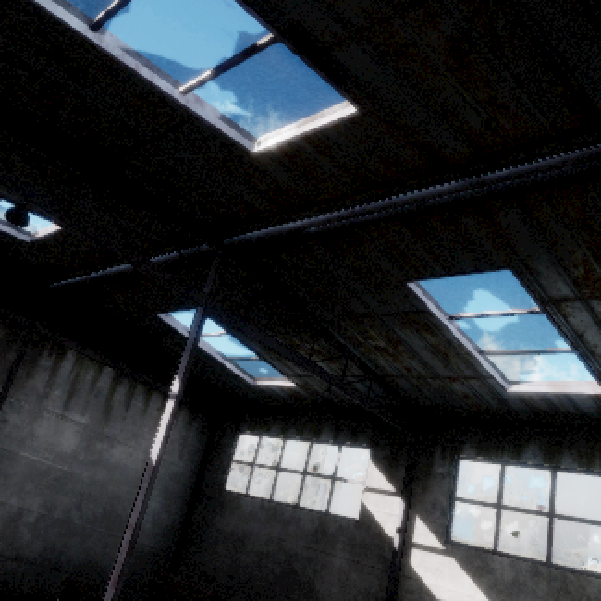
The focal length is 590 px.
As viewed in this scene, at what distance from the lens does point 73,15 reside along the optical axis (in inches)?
257

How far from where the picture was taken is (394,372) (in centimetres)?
1521

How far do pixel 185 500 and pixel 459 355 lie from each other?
38.6 feet

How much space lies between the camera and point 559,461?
14.5m

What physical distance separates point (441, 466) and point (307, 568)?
15.4ft

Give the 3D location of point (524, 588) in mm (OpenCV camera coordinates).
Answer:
(4470, 6004, 13736)

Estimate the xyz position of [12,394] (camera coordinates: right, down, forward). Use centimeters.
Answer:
(-843, 275, 1611)

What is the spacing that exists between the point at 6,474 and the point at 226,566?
7.35 m

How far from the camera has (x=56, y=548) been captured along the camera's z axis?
1681cm

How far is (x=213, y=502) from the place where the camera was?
2022cm

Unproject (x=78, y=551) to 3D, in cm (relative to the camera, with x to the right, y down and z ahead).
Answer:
(-680, 758, 1734)

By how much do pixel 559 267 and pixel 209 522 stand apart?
1458cm

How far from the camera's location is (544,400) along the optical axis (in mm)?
14101

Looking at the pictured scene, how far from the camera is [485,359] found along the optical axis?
1350cm

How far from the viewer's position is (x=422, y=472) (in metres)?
16.2

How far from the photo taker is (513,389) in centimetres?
1408
